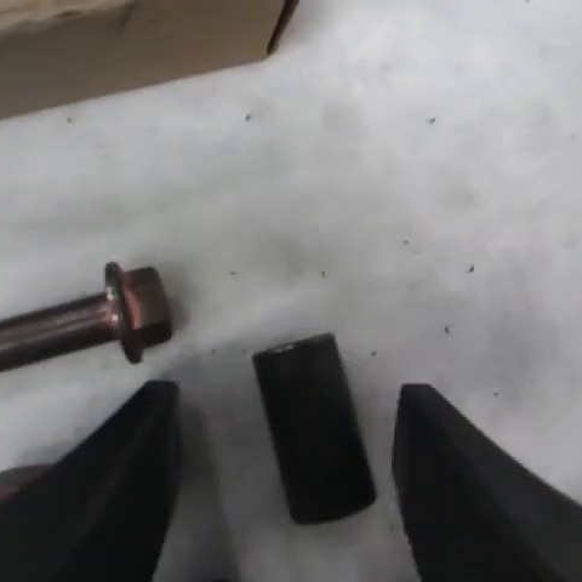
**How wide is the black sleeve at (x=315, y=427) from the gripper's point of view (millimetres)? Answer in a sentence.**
The width across the black sleeve at (x=315, y=427) works out to 19 millimetres.

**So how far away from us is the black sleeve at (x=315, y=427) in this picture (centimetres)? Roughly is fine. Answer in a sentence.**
The camera is separated from the black sleeve at (x=315, y=427) by 13 centimetres.

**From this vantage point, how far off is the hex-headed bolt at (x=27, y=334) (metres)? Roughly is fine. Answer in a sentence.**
The distance between the lens and the hex-headed bolt at (x=27, y=334) is 0.12 metres.

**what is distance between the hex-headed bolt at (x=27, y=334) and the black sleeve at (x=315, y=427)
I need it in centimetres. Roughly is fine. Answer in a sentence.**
The distance separating the hex-headed bolt at (x=27, y=334) and the black sleeve at (x=315, y=427) is roughly 6 centimetres.

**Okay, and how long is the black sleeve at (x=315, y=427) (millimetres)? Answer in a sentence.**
At full length, the black sleeve at (x=315, y=427) measures close to 37 millimetres.

